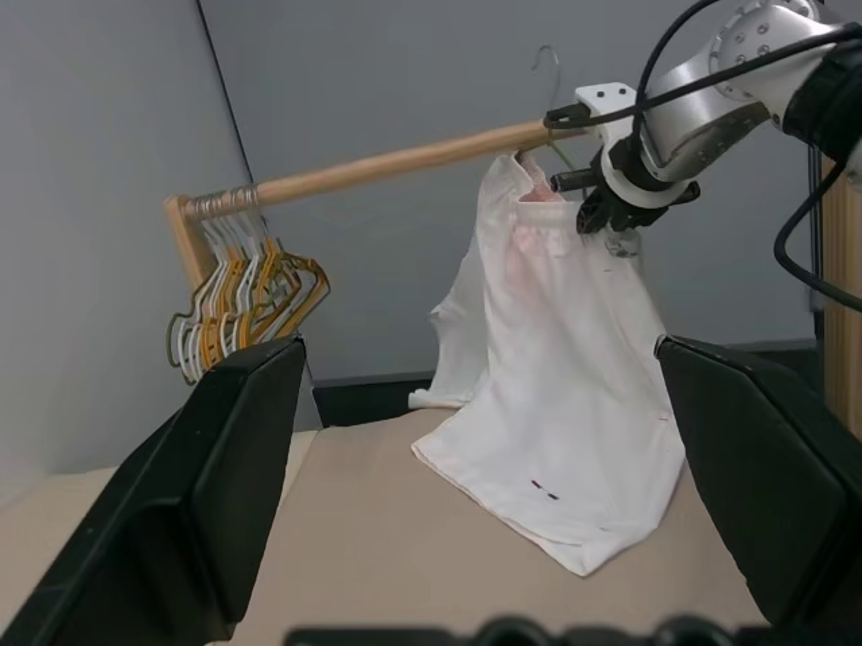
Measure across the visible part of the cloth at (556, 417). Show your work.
Actual span ≈ 28.6 cm
Edge pixels: (526, 535), (605, 233)
Span in the image = √((605 − 526)² + (535 − 233)²) = 312 px
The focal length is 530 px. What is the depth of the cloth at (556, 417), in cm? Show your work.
Depth = focal length × actual span ÷ span in the image = 530 × 28.6 ÷ 312 = 48.6 cm
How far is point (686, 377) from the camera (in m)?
0.092
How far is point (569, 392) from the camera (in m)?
0.563
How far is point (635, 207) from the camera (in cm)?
42.9
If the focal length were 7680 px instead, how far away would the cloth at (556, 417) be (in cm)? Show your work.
Depth = focal length × actual span ÷ span in the image = 7680 × 28.6 ÷ 312 = 704.0 cm
